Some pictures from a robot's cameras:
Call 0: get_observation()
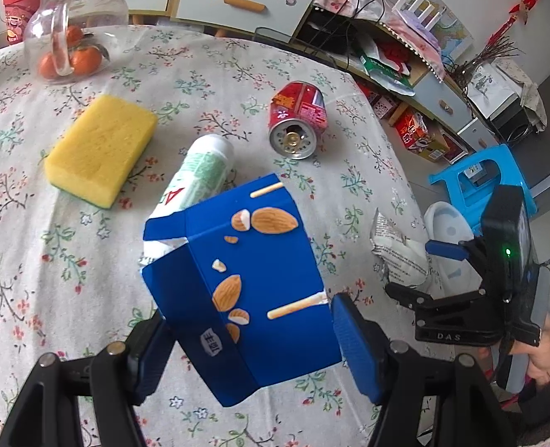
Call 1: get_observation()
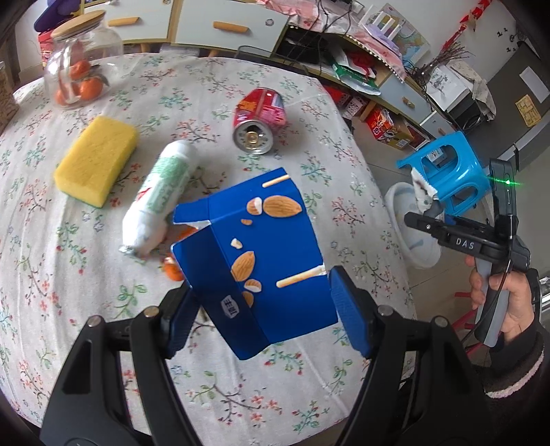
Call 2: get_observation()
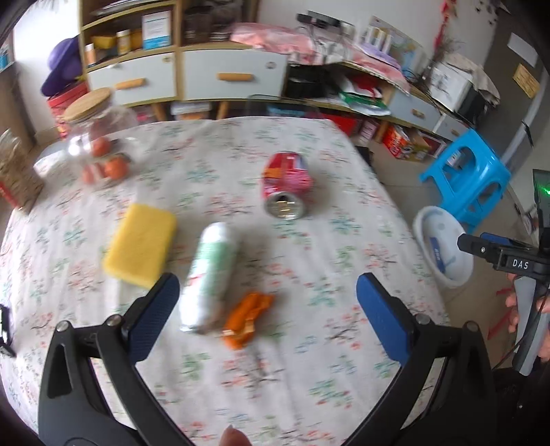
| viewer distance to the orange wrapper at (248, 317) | 181 mm |
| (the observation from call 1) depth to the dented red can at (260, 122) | 210 mm |
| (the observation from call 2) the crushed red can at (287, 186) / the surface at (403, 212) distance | 764 mm |
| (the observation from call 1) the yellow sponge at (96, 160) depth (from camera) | 138 mm |
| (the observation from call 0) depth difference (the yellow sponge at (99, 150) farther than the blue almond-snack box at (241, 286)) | 43 mm |
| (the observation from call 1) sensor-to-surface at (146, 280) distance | 150 mm |
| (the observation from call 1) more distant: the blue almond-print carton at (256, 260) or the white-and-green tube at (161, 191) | the white-and-green tube |
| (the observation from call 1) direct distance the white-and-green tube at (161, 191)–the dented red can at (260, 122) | 125 mm |
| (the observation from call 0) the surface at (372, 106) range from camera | 1085 mm |
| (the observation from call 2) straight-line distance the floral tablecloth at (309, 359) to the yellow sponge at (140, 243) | 206 mm |
